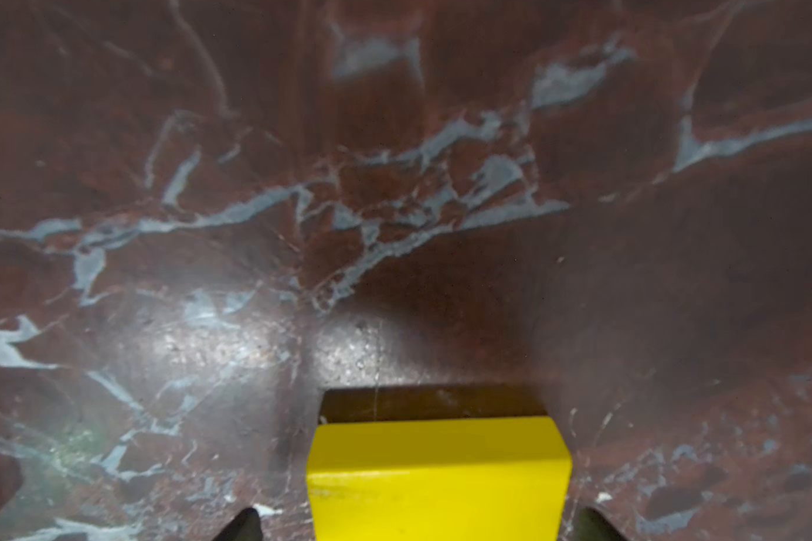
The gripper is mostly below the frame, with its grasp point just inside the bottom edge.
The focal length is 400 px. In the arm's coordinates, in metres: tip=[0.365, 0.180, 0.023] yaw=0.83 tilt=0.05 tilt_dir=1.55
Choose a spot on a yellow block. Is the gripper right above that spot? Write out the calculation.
Yellow block: pixel (438, 488)
Spot straight below the gripper: (418, 521)
Offset right in the image ≈ 0.005 m
Offset up in the image ≈ 0.010 m
Image right, in the arm's axes = (cos(yaw), sin(yaw)) = (cos(0.83), sin(0.83)) = (0.675, 0.738)
Image up, in the arm's axes = (-sin(yaw), cos(yaw)) = (-0.738, 0.675)
Move = offset right × image right + offset up × image up = 0.005 × (0.675, 0.738) + 0.010 × (-0.738, 0.675) = (-0.004, 0.010) m
Target = tip + move = (0.365, 0.180) + (-0.004, 0.010) = (0.361, 0.190) m
Distance to move = √((-0.004)² + 0.010²) = 0.011 m
Lined up (within 0.02 m)? 0.011 < 0.02, so yes
